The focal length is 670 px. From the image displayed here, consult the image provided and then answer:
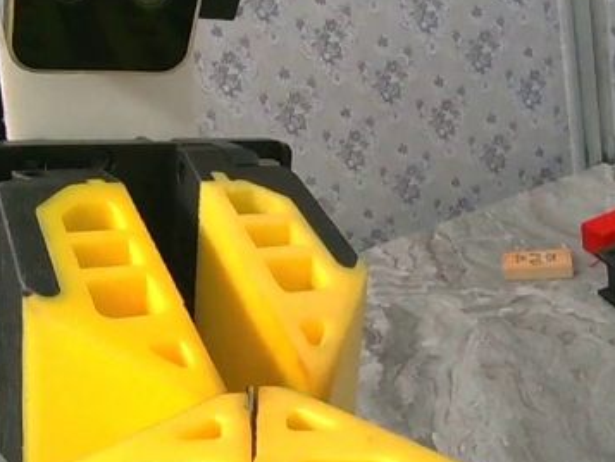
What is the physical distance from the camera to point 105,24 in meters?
0.151

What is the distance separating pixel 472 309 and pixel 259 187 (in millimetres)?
512

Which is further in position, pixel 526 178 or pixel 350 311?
pixel 526 178

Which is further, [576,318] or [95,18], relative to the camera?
[576,318]

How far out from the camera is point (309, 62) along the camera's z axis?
0.723 m

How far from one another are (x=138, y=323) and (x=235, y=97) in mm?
627

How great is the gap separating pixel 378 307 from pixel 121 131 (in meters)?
0.521

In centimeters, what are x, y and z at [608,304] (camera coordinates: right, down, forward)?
(25.4, 6.1, 60.1)

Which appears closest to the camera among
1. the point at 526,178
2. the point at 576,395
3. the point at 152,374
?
the point at 152,374

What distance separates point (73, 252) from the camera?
0.383 feet

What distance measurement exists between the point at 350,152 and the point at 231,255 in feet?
2.157

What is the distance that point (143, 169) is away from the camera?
16.1cm

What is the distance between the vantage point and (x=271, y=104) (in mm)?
728

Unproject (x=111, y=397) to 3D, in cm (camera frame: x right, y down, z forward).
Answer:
(-3.0, 2.5, 10.2)

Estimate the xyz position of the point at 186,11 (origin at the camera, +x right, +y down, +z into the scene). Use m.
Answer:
(-0.029, -0.053, 0.157)

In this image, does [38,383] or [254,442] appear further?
[38,383]

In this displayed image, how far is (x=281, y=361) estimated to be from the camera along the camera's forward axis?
0.371 feet

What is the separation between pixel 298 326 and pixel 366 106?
2.199 feet

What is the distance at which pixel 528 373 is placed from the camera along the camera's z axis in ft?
1.808

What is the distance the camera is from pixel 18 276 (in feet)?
0.359

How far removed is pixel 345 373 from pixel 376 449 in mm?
41

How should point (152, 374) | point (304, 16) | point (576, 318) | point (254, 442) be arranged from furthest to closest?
point (304, 16), point (576, 318), point (152, 374), point (254, 442)

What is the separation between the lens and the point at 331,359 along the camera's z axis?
11.1cm
